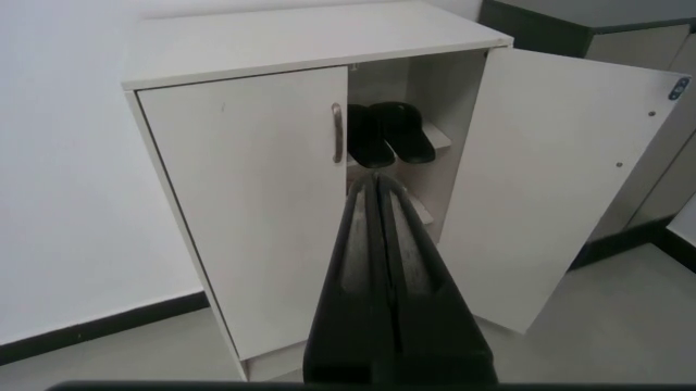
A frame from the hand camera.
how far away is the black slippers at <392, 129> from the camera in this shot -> The black slippers at <392, 129> has a depth from the camera of 73.9 centimeters.
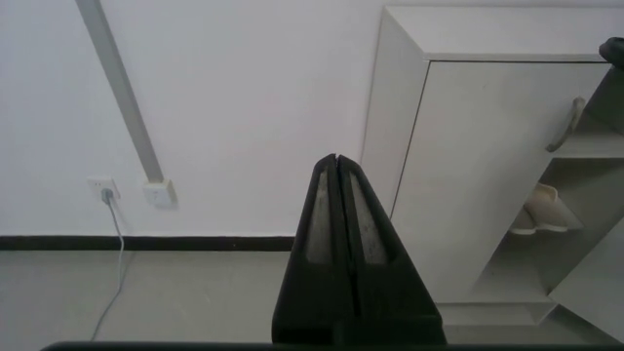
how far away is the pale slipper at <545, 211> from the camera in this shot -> The pale slipper at <545, 211> has a depth from the camera of 82.0 centimeters.
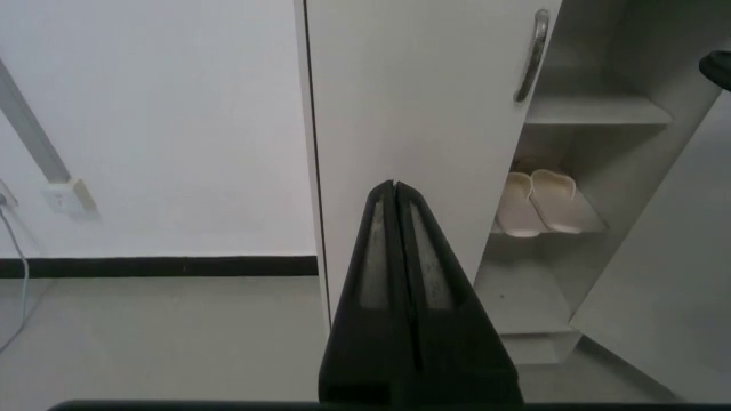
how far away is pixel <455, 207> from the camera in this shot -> Pixel <455, 207> has a depth from the camera of 54.4 centimeters.
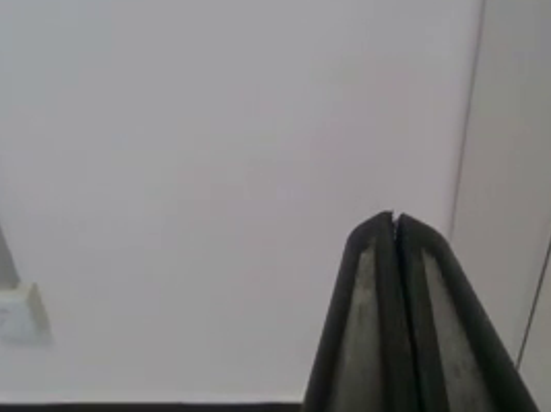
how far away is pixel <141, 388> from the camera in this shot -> Pixel <141, 388> has a depth from the camera of 105.1 centimeters.
